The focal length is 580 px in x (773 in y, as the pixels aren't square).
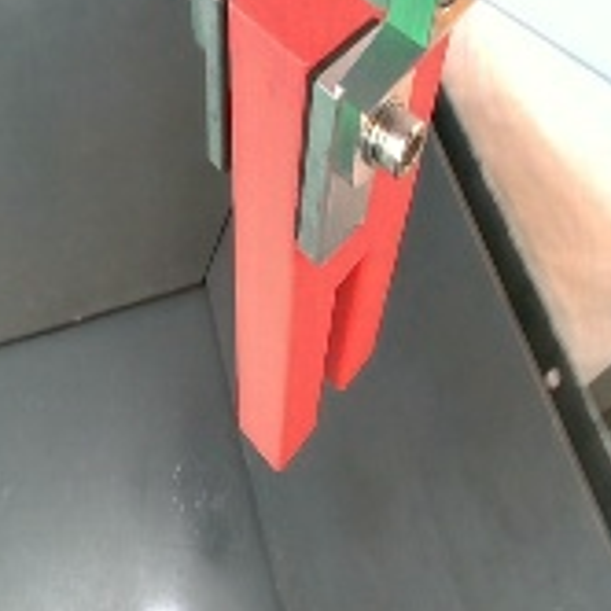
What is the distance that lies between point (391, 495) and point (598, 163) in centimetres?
22.2

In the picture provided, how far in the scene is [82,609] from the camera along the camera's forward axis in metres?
0.380

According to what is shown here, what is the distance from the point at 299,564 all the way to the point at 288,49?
319 mm

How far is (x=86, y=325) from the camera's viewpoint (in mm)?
453

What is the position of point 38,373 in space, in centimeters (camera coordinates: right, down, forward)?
(-20.9, 4.0, 43.3)

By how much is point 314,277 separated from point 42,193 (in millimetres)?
319

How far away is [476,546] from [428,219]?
148 mm

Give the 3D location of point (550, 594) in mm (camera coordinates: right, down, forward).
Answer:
(124, 111, 308)

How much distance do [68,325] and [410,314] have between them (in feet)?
0.884

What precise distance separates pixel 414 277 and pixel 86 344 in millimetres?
257

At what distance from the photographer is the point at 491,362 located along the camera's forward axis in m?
0.339

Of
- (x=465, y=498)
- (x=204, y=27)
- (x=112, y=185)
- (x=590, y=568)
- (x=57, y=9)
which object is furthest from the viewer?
(x=112, y=185)

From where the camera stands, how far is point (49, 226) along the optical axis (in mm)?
419

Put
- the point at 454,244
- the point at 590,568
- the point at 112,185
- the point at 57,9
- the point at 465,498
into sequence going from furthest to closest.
1. the point at 112,185
2. the point at 57,9
3. the point at 454,244
4. the point at 465,498
5. the point at 590,568

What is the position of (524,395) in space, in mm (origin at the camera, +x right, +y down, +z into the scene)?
(118, 37, 327)

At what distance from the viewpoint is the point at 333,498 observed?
1.252ft

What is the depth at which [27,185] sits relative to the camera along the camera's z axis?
1.335 ft

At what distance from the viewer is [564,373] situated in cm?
33.3

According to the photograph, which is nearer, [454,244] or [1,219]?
[454,244]

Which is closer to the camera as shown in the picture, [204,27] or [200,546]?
[204,27]

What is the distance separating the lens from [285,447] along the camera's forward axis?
0.746ft

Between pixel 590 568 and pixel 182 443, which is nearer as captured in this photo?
pixel 590 568

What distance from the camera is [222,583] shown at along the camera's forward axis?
0.401m
